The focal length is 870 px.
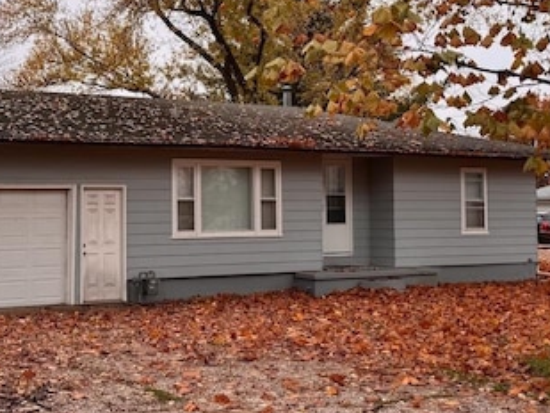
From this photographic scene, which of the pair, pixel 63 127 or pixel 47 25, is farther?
pixel 47 25

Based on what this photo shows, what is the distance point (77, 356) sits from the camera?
9.69 m

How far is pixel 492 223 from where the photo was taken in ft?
64.5

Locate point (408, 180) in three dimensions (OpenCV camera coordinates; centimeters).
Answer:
(274, -55, 1819)

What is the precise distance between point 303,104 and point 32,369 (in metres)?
21.2

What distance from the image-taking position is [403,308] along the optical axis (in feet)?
46.9

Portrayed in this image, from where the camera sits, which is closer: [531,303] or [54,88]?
[531,303]

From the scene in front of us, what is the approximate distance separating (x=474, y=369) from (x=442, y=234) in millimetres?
10154

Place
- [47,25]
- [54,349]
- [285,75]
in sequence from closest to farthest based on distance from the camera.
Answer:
[285,75] < [54,349] < [47,25]

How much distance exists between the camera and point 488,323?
1238 centimetres

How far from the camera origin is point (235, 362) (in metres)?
9.50

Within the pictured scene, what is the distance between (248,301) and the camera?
594 inches

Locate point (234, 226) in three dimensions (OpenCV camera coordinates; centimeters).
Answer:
(-78, 38, 1626)

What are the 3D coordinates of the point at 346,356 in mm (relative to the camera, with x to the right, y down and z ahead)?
(775, 1658, 9861)

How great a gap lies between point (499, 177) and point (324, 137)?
4.75m

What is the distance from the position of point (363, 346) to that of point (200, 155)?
6.33 metres

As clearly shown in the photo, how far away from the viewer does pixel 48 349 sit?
10.1m

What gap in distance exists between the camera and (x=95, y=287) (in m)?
14.6

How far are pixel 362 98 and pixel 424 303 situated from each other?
8699mm

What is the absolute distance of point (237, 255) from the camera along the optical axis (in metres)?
16.1

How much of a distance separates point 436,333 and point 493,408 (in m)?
4.15

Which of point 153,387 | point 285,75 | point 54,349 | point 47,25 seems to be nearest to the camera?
point 285,75
